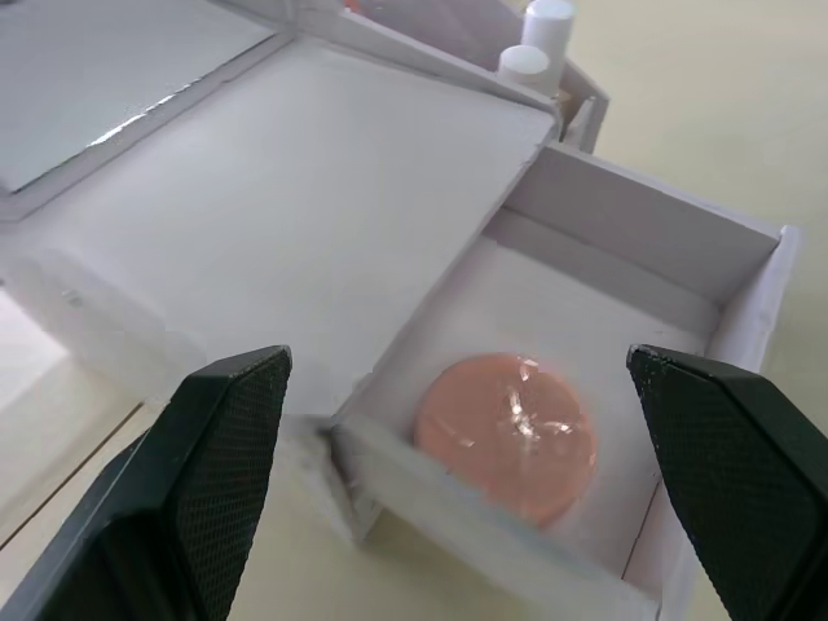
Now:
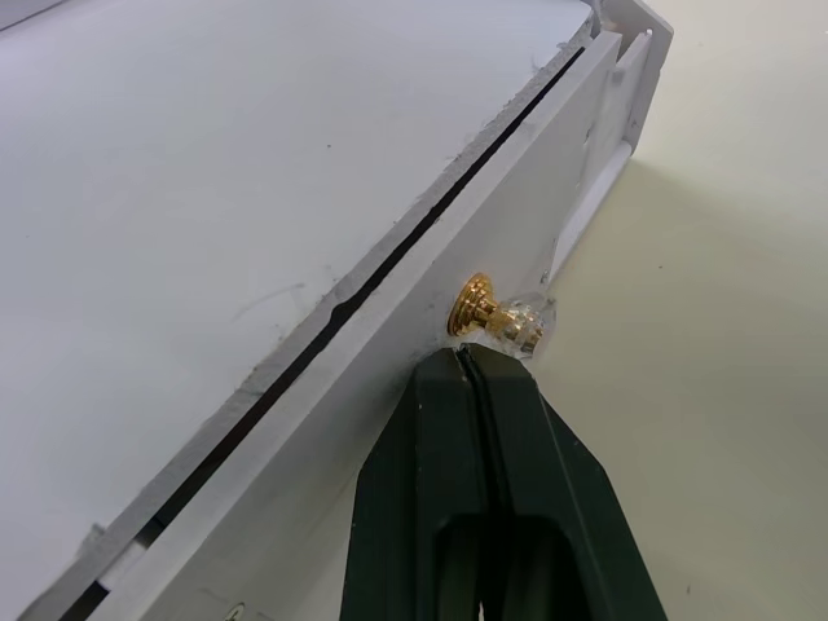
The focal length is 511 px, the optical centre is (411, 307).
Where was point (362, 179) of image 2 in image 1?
[424, 227]
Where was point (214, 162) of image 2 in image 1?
[338, 215]
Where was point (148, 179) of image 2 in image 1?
[302, 224]
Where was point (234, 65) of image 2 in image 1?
[332, 150]
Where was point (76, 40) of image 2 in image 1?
[219, 126]
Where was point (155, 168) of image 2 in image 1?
[305, 217]
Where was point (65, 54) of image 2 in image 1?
[216, 137]
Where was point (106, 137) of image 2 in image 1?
[267, 197]
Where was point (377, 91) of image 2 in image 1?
[422, 173]
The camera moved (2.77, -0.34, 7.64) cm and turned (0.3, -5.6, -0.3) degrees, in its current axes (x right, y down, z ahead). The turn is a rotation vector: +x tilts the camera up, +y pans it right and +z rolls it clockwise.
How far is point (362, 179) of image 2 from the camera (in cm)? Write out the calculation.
Same point in image 1: (424, 227)
Lens distortion: small
Corrected for the turn = (424, 227) rotated by (-0.3, 5.6, 0.3) degrees = (475, 229)
Parallax in x = 475 − 362 = 113 px
Pixels from centre = 475 − 411 = 64 px
Depth = (focal length × move right − pixels from centre × move ahead) ÷ parallax = (511 × 2.77 − 64 × 7.64) ÷ 113 = (1415.47 − 488.96) ÷ 113 = 926.51 ÷ 113 = 8.2 cm
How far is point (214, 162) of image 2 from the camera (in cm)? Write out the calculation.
Same point in image 1: (338, 215)
Lens distortion: small
Corrected for the turn = (338, 215) rotated by (-0.3, 5.6, 0.3) degrees = (389, 218)
Parallax in x = 389 − 214 = 175 px
Pixels from centre = 389 − 411 = -22 px
Depth = (focal length × move right − pixels from centre × move ahead) ÷ parallax = (511 × 2.77 − (-22) × 7.64) ÷ 175 = (1415.47 − (-168.08)) ÷ 175 = 1583.55 ÷ 175 = 9.0 cm
